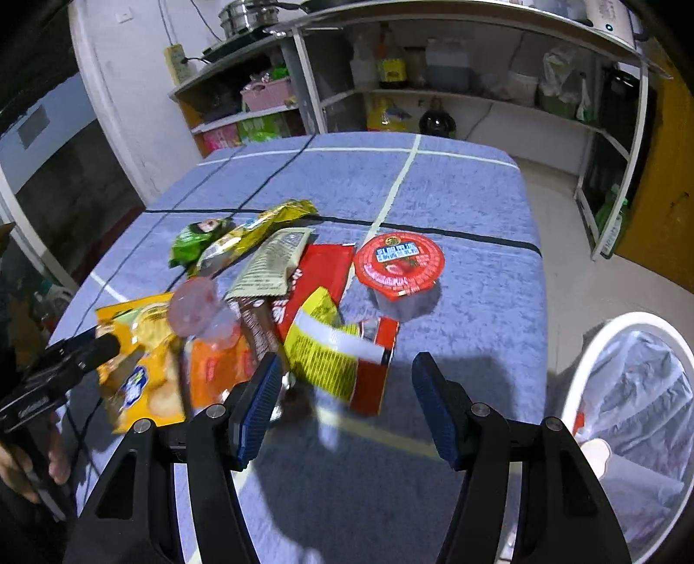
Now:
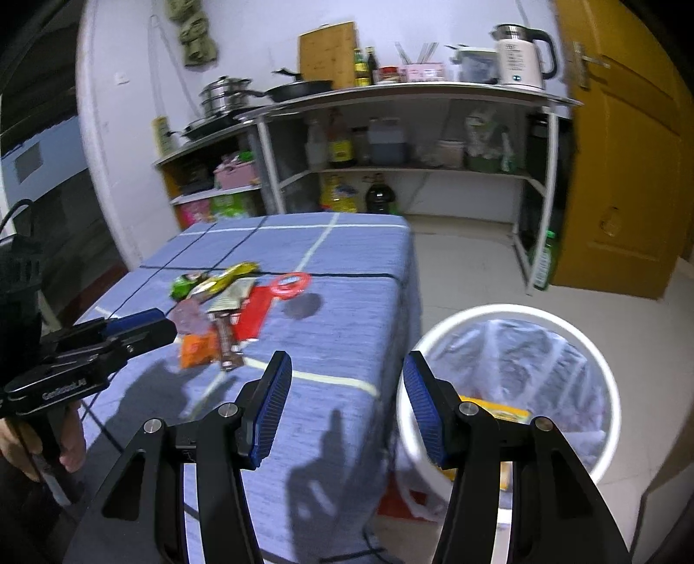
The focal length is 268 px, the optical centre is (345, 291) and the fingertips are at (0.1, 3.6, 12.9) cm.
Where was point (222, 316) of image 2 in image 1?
[256, 306]
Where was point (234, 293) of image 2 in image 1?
[275, 261]
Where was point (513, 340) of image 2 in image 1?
[640, 356]
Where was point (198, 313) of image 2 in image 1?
[213, 298]
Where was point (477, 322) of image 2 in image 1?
[622, 333]
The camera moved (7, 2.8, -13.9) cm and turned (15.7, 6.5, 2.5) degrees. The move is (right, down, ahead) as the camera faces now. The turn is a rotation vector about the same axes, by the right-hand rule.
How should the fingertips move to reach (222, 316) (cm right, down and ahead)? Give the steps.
In image 1: (256, 306)
Lens distortion: small
Corrected for the turn = (256, 306) rotated by (-15.7, -6.5, -2.5) degrees = (217, 391)
Disparity in y = 391 - 316 = 75 px
Pixels from centre = 391 - 291 = 100 px
Depth = (focal length * move down - pixels from centre * move ahead) / disparity = (268 * 2.8 - 100 * (-13.9)) / 75 = (750.4 - (-1390)) / 75 = 2140.4 / 75 = 28.5 cm
Right of the camera ~ -14.2 cm
Down from the camera ~ 2.8 cm
From the fingertips = (right, down, depth) - fingertips = (-14.2, 2.8, 28.5) - (0.1, 3.6, 12.9) = (-14.3, -0.8, 15.6) cm
Is that point where the fingertips would close? no
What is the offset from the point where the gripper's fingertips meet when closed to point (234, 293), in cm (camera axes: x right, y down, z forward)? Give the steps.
In image 1: (275, 261)
Lens distortion: small
Corrected for the turn = (275, 261) rotated by (-15.7, -6.5, -2.5) degrees = (241, 339)
Disparity in y = 339 - 293 = 46 px
Pixels from centre = 339 - 291 = 48 px
Depth = (focal length * move down - pixels from centre * move ahead) / disparity = (268 * 2.8 - 48 * (-13.9)) / 46 = (750.4 - (-667.2)) / 46 = 1417.6 / 46 = 30.8 cm
Right of the camera ~ -13.7 cm
Down from the camera ~ 0.3 cm
From the fingertips = (right, down, depth) - fingertips = (-13.7, 0.3, 30.8) - (0.1, 3.6, 12.9) = (-13.8, -3.3, 17.9) cm
Is that point where the fingertips would close? no
